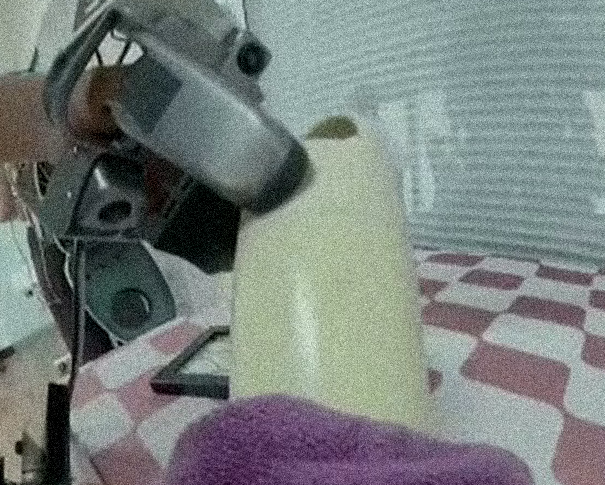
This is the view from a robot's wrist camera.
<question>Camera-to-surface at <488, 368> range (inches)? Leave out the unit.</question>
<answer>8.9</answer>
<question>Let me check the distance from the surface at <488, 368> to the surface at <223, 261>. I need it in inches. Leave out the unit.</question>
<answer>8.5</answer>
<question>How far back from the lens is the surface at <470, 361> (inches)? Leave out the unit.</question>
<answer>9.5</answer>
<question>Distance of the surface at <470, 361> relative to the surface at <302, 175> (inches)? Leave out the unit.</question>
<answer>9.1</answer>
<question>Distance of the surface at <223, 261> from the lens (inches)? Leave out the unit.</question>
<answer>7.4</answer>
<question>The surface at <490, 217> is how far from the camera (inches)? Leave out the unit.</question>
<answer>21.7</answer>
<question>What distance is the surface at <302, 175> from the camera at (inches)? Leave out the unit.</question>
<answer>3.7</answer>
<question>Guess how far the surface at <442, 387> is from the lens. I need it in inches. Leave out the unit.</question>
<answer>8.4</answer>
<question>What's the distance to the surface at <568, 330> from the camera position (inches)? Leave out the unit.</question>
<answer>10.1</answer>
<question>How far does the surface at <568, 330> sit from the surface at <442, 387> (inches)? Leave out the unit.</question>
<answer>6.6</answer>
